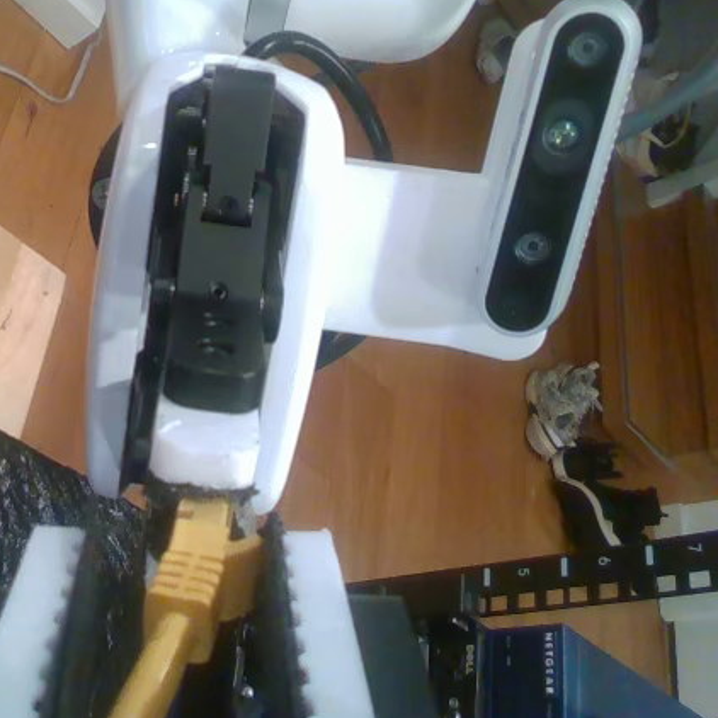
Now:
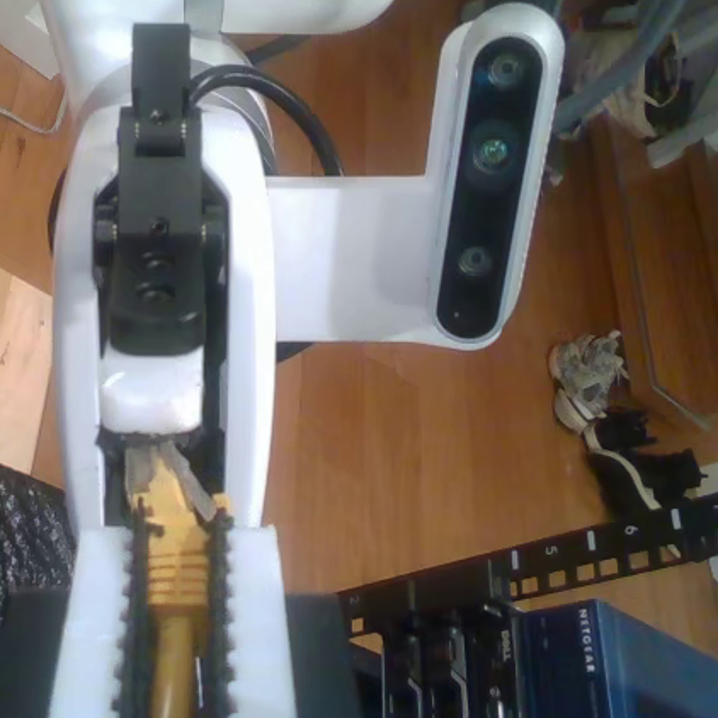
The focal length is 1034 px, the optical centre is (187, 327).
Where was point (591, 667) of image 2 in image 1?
[550, 689]
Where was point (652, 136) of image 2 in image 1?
[653, 176]
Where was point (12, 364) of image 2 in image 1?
[13, 331]
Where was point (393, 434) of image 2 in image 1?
[367, 440]
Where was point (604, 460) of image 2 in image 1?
[569, 489]
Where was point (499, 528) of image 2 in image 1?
[458, 545]
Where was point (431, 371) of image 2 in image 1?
[410, 382]
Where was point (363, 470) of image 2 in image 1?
[333, 472]
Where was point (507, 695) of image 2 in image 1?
[466, 707]
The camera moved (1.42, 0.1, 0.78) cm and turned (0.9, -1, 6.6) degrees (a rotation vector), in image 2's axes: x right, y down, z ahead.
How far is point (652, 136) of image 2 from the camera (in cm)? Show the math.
Match in image 1: (653, 176)
Lens distortion: small
Corrected for the turn = (653, 176) rotated by (-0.9, 1, -6.6) degrees = (654, 138)
Shift in x = 654 - 652 = 2 px, too small to triangulate
Estimated depth ~ 383.4 cm
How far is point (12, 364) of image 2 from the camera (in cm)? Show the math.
Match in image 1: (13, 331)
Lens distortion: small
Corrected for the turn = (13, 331) rotated by (-0.9, 1, -6.6) degrees = (34, 366)
Shift in x = 34 - 12 = 22 px
Pixels from centre = 34 - 187 = -153 px
Depth = (focal length * move right - pixels from centre * move ahead) / shift = (1034 * 1.42 - (-153) * 0.78) / 22 = (1468.28 - (-119.34)) / 22 = 1587.62 / 22 = 72.2 cm
